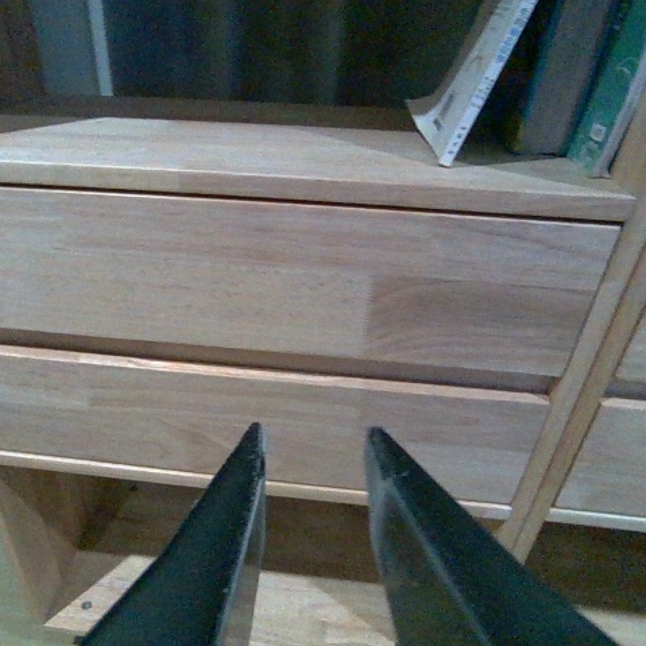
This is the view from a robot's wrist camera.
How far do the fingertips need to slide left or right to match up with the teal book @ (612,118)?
right: 23.7 centimetres
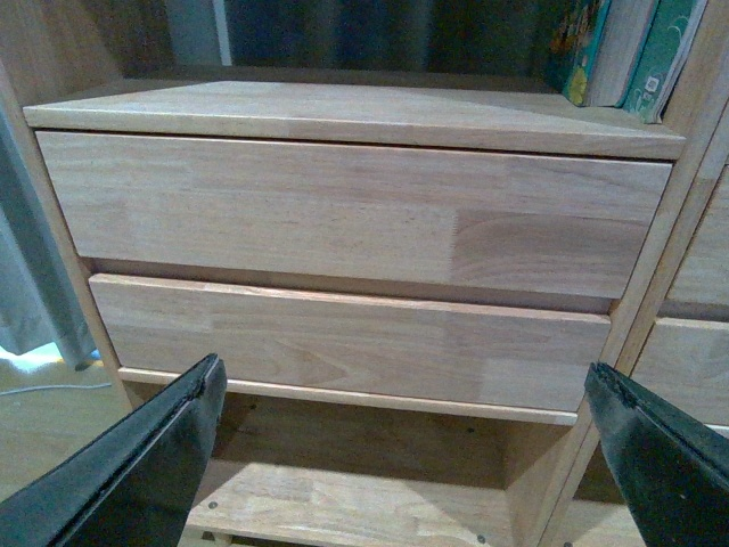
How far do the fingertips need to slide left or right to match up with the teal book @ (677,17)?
right: 23.9 centimetres
